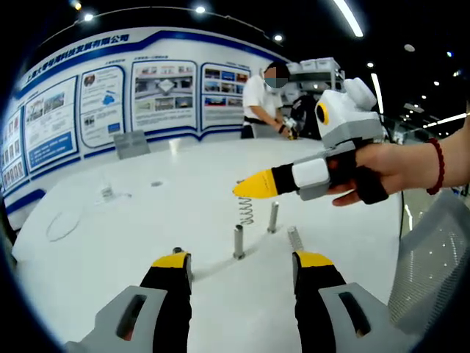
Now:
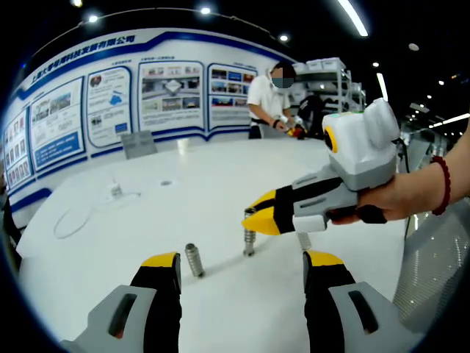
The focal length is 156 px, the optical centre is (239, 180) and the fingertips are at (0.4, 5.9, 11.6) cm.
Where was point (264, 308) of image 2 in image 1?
[254, 310]
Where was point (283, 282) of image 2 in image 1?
[274, 282]
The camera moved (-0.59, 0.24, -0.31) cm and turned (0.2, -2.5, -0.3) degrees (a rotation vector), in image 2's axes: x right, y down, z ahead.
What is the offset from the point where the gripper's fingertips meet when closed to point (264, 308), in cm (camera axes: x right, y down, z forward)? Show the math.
Same point in image 1: (254, 310)
Lens distortion: too large to triangulate
Depth by eye: about 13.3 cm
Right of the camera: about 2.9 cm
Down from the camera: about 14.8 cm
Offset = (right, down, depth) - fingertips = (2.9, 14.8, 13.3) - (0.4, 5.9, 11.6) = (2.5, 8.9, 1.7) cm
Between the fingers? no
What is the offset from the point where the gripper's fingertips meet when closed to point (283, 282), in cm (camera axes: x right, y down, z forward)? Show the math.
Same point in image 1: (274, 282)
Lens distortion: too large to triangulate
Depth by eye: about 16.6 cm
Right of the camera: about 5.7 cm
Down from the camera: about 13.2 cm
Offset = (right, down, depth) - fingertips = (5.7, 13.2, 16.6) - (0.4, 5.9, 11.6) = (5.3, 7.3, 5.0) cm
Between the fingers? no
